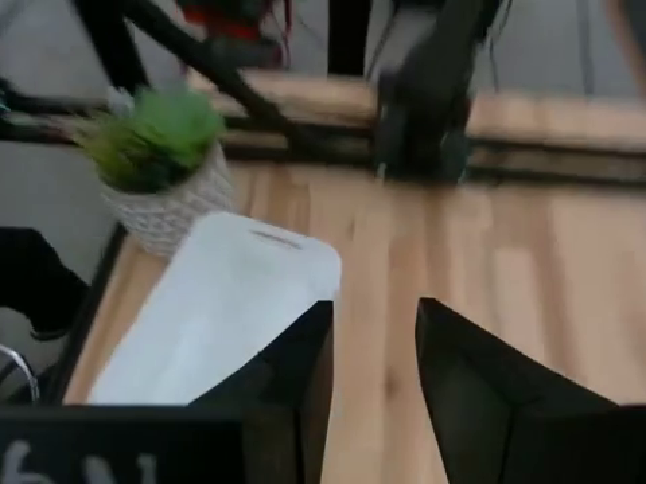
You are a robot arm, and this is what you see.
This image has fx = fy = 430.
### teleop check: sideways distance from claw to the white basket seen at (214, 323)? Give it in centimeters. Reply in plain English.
For the fingers to line up with the white basket seen at (214, 323), the hand should shift 11.4 centimeters to the left.

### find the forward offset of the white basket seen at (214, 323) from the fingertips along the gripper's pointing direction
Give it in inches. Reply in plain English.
Only counting the approach direction, the white basket seen at (214, 323) is forward of the fingertip plane by 9.2 inches.

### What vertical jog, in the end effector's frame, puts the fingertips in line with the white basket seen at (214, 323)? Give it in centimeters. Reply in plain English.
The TCP, moving up or down in the gripper's frame to center on the white basket seen at (214, 323), needs to go 14.4 centimeters down.

